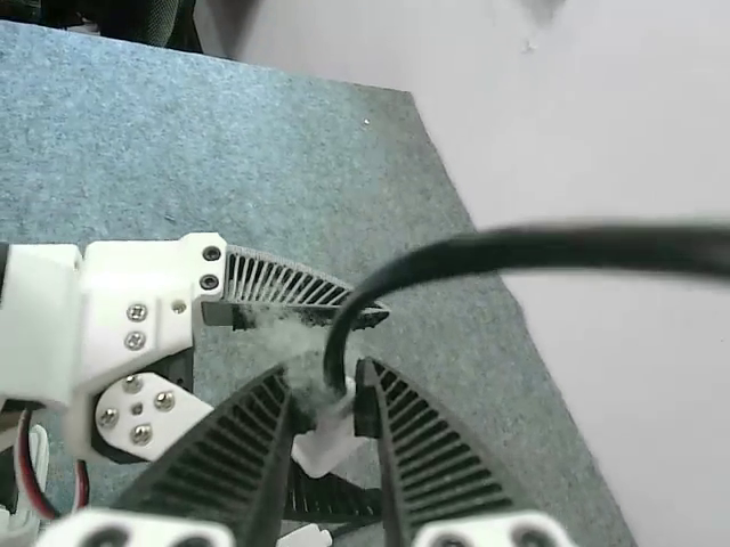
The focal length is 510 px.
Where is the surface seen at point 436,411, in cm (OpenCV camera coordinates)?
(1.3, 2.9, 10.8)

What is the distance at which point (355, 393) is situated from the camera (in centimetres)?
12.5

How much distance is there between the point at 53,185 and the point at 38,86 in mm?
123

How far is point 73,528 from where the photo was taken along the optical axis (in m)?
0.069

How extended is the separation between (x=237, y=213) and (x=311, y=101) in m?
0.222

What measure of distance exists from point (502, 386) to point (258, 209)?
12.69 inches

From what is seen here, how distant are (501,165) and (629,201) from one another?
0.589 feet

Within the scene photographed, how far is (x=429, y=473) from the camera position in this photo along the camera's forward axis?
9.2cm

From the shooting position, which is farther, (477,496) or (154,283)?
(154,283)

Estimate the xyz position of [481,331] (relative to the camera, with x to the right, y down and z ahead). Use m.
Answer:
(0.121, 0.065, 0.586)

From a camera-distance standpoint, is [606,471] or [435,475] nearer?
[435,475]

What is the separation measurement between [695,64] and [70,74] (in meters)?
0.595

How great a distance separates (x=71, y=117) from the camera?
49.6cm

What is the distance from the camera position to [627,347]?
53.1 centimetres

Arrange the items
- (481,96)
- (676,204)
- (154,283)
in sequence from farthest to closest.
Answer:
(481,96), (676,204), (154,283)

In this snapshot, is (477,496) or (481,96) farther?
(481,96)

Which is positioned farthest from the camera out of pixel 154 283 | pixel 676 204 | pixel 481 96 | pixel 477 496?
pixel 481 96

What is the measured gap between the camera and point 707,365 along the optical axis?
1.534ft

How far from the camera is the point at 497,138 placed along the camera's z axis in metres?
0.655

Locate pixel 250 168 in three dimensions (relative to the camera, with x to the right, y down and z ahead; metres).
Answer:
(-0.137, -0.116, 0.562)

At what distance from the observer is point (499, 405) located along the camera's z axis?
542mm

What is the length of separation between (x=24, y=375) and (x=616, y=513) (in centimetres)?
56.8

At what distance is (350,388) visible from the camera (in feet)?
0.419
